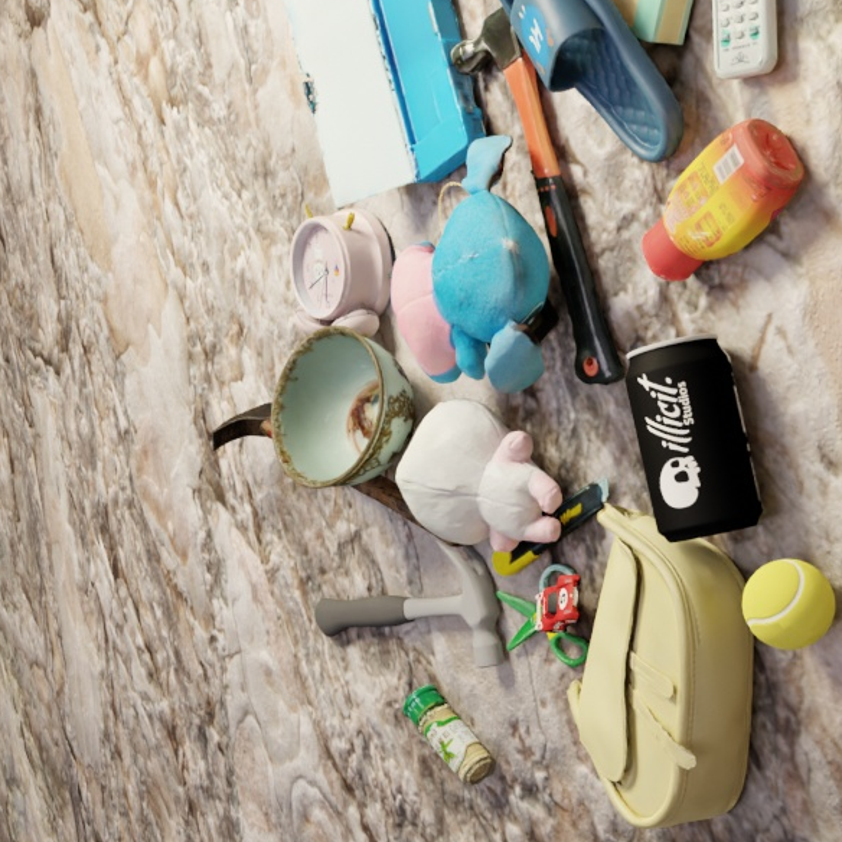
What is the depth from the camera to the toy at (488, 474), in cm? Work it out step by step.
Edge pixels: (396, 483), (558, 484)
True size parallel to the image plane ≈ 14.4 cm
Size in the image = √((558 − 396)² + (484 − 483)²) = 162 px
Focal length ≈ 1320 px
Distance from the camera = focal length × true size ÷ size in the image = 1320 × 14.4 ÷ 162 = 117.3 cm
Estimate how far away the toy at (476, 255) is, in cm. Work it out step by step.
Edge pixels: (494, 135), (502, 393)
True size parallel to the image plane ≈ 22.0 cm
Size in the image = √((502 − 494)² + (393 − 135)²) = 258 px
Distance from the camera = focal length × true size ÷ size in the image = 1320 × 22.0 ÷ 258 = 112.6 cm
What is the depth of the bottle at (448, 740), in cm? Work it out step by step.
Edge pixels: (413, 691), (484, 777)
True size parallel to the image plane ≈ 11.1 cm
Size in the image = √((484 − 413)² + (777 − 691)²) = 112 px
Distance from the camera = focal length × true size ÷ size in the image = 1320 × 11.1 ÷ 112 = 130.8 cm
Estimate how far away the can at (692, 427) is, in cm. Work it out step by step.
Edge pixels: (671, 340), (713, 535)
True size parallel to the image plane ≈ 15.0 cm
Size in the image = √((713 − 671)² + (535 − 340)²) = 199 px
Distance from the camera = focal length × true size ÷ size in the image = 1320 × 15.0 ÷ 199 = 99.5 cm
